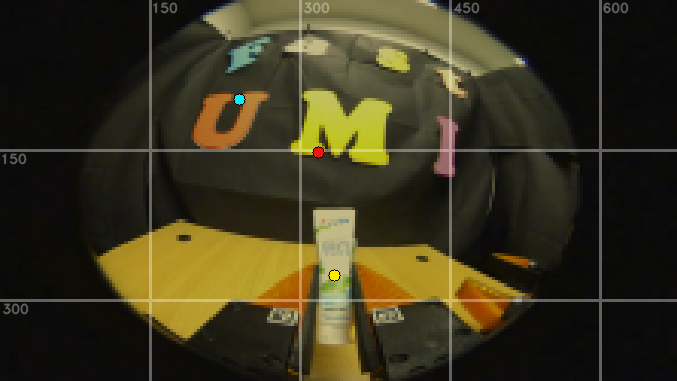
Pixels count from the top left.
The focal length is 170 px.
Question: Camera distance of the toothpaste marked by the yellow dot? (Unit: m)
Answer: The depth is 0.117 m.

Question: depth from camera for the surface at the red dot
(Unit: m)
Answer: Somewhere near 0.534 m.

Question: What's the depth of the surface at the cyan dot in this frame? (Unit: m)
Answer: About 0.473 m from the camera.

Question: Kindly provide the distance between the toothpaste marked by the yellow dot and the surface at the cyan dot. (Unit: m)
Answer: roughly 0.701 m

